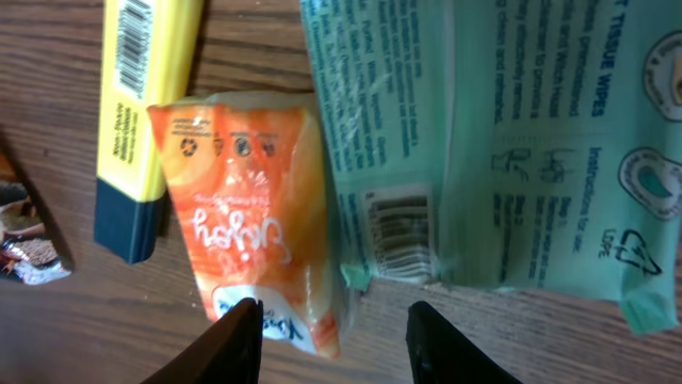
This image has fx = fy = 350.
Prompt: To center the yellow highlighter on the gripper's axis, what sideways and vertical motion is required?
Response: 5.1 cm to the left; 7.3 cm up

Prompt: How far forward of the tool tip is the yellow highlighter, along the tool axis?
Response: about 3.1 cm

